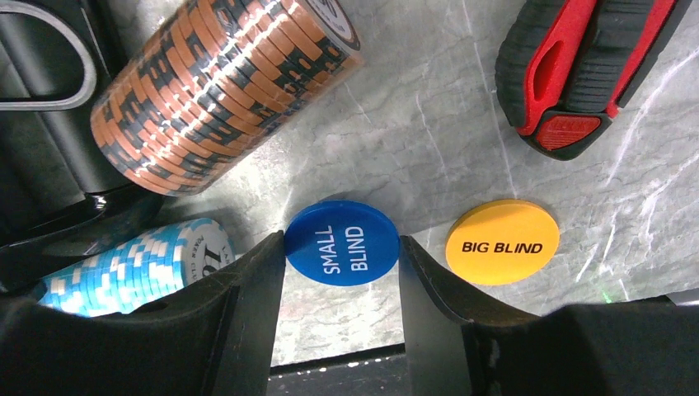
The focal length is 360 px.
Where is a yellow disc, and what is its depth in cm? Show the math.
Position in the image: (503, 238)
Endpoints: (446, 256), (557, 228)
Apparent size = √((557 - 446)² + (256 - 228)²) = 114 px
True size ≈ 4.8 cm
Distance = focal length · true size / apparent size = 360 · 4.8 / 114 = 15.2 cm
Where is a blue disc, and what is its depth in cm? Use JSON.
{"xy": [340, 237], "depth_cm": 14.7}
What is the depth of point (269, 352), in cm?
11.7
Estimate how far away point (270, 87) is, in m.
0.08
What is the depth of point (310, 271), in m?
0.15
